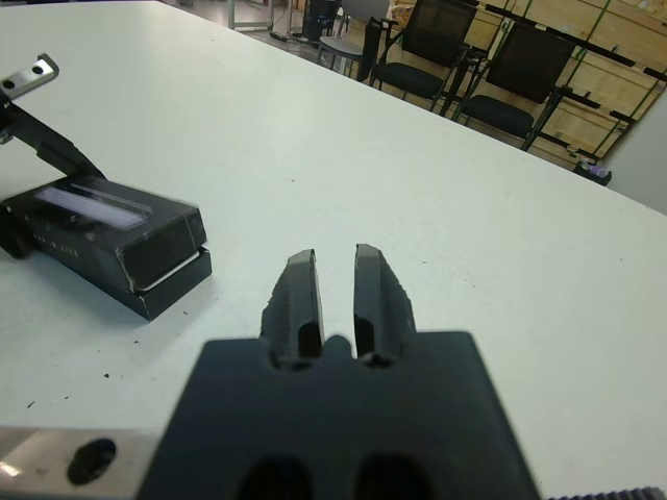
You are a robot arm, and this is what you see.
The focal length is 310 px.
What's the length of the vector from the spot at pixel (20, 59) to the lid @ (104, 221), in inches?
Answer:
17.1 in.
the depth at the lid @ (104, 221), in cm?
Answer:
16.3 cm.
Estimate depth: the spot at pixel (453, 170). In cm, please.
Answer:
41.1 cm.
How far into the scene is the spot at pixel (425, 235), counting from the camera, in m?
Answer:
0.294 m.
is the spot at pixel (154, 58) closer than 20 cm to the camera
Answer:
No.
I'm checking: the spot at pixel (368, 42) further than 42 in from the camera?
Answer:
Yes.
